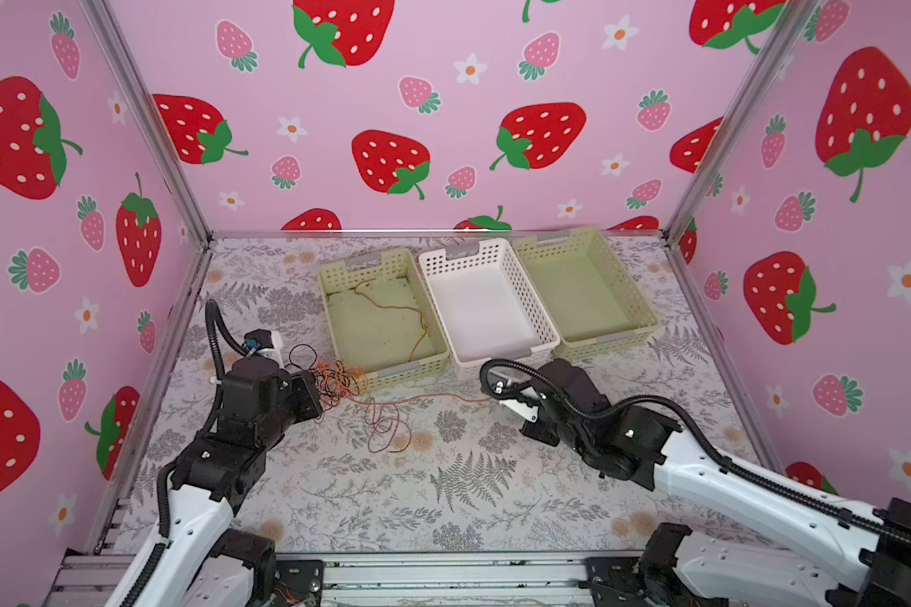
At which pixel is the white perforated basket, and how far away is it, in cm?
(485, 311), 108.1 cm
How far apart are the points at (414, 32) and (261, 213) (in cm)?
57.3
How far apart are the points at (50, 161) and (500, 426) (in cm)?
86.2
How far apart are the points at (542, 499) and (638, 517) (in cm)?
15.7
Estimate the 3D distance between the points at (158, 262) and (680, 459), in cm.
103.0
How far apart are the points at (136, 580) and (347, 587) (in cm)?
40.1
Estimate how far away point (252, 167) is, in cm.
112.1
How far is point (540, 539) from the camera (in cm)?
79.6
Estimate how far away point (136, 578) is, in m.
0.454
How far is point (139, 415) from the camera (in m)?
0.981
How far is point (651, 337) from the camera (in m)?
1.034
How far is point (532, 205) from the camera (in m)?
1.216
